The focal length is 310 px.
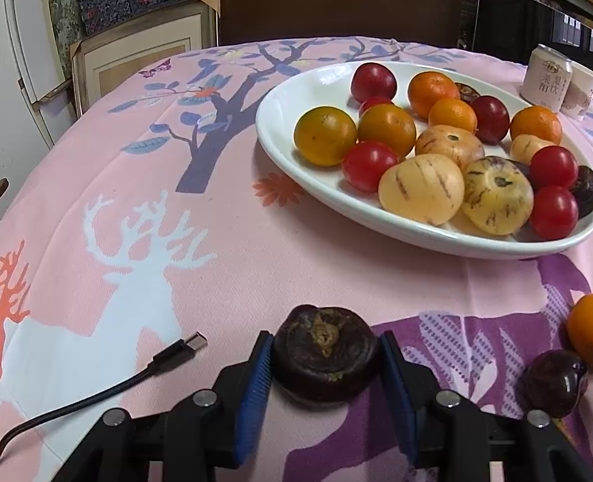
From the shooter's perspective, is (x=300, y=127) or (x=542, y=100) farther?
(x=542, y=100)

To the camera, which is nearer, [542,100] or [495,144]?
[495,144]

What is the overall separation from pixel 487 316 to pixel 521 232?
0.170 ft

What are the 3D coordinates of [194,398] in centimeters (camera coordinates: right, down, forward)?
(-3.0, 4.4, 7.6)

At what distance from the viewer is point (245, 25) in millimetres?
858

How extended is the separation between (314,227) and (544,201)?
0.409 feet

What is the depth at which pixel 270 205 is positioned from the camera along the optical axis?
18.1cm

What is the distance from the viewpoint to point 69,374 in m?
0.11

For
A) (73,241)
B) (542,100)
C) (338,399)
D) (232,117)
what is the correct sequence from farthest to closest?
(542,100) → (232,117) → (73,241) → (338,399)

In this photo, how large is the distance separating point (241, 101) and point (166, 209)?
0.15 meters

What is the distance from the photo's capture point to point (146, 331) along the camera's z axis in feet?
0.43

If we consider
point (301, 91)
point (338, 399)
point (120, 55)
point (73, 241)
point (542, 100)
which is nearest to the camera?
point (338, 399)

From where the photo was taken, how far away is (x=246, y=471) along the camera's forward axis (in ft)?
0.30

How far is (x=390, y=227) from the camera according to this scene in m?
0.12

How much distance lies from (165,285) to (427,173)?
13.6 cm

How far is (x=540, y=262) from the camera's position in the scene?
139 mm

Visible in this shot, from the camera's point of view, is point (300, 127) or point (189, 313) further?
point (300, 127)

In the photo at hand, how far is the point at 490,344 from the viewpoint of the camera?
11.5 cm

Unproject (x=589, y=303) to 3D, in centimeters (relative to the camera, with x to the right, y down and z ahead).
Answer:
(14.0, 2.7, 9.7)

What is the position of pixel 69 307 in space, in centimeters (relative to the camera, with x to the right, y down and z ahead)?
(-12.8, 3.4, 13.7)

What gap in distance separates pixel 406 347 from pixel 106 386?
138 mm

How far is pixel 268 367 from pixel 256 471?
0.137 ft

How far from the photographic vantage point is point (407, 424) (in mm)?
67
